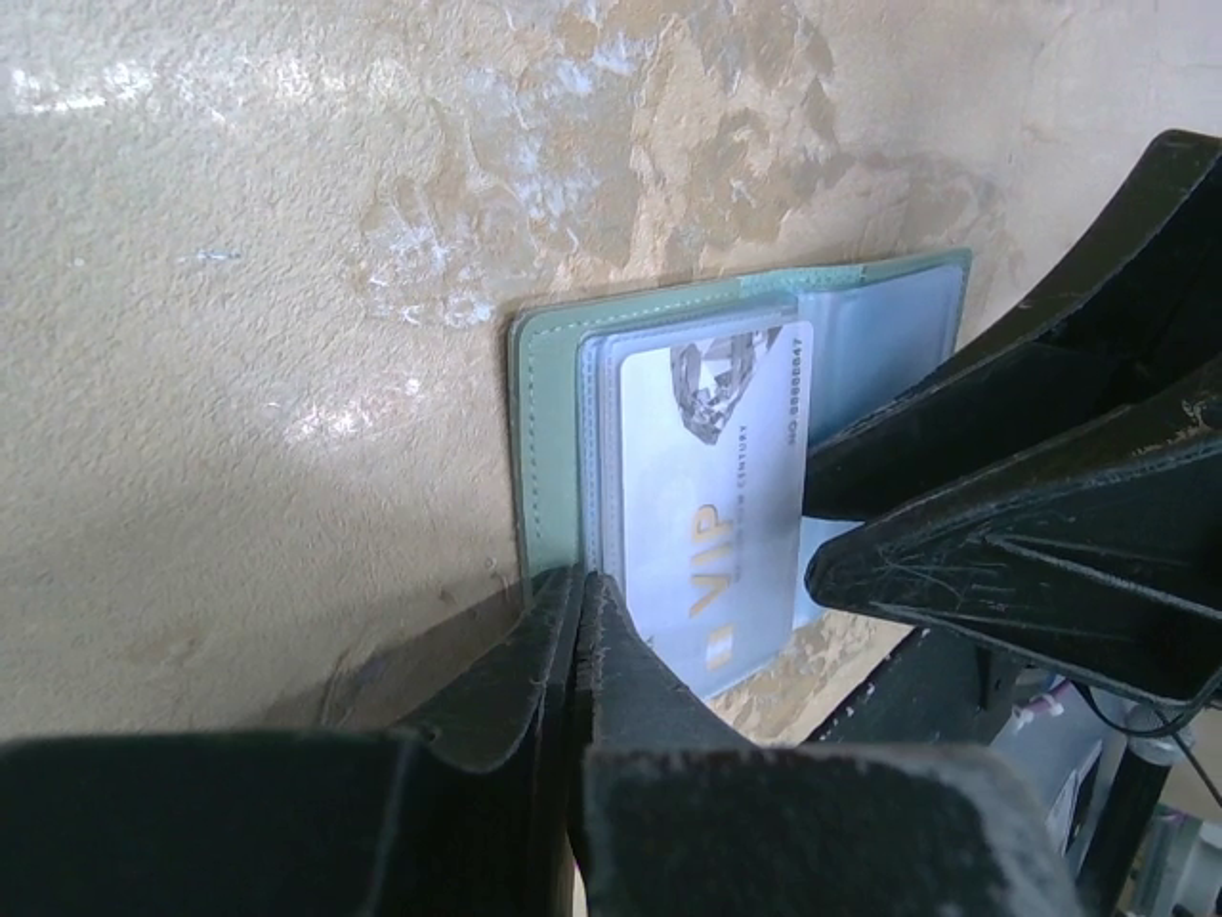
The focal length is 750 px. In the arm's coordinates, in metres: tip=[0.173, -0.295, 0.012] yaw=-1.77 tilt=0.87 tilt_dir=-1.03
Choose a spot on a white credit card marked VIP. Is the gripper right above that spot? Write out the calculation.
White credit card marked VIP: pixel (715, 409)
Spot straight below the gripper: (562, 576)
Offset right in the image ≈ 0.031 m
Offset up in the image ≈ 0.032 m
Image right, in the arm's axes = (cos(yaw), sin(yaw)) = (cos(-1.77), sin(-1.77)) = (-0.198, -0.980)
Image up, in the arm's axes = (-sin(yaw), cos(yaw)) = (0.980, -0.198)
Move = offset right × image right + offset up × image up = 0.031 × (-0.198, -0.980) + 0.032 × (0.980, -0.198) = (0.025, -0.037) m
Target = tip + move = (0.173, -0.295) + (0.025, -0.037) = (0.198, -0.332) m
Distance to move = √(0.025² + (-0.037)²) = 0.045 m
Lined up (within 0.02 m)? 0.045 ≥ 0.02, so no
